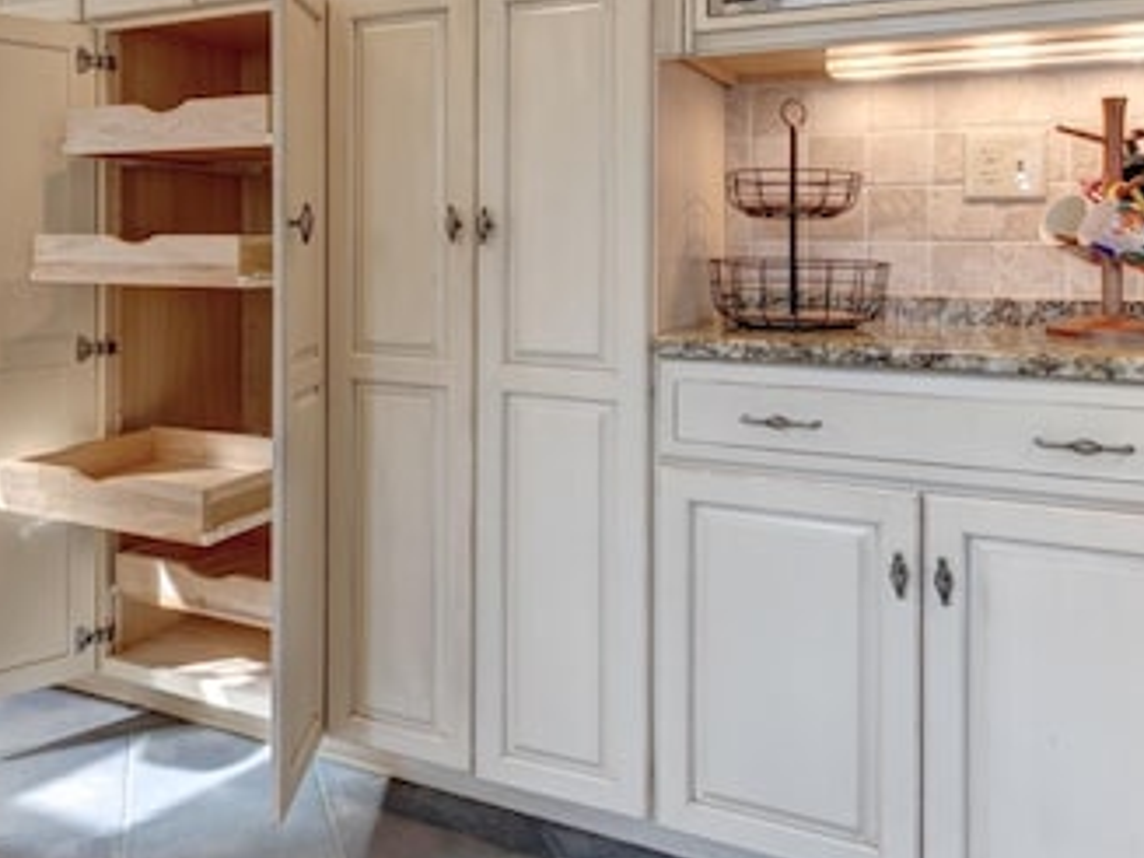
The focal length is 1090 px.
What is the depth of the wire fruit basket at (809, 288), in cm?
209.6
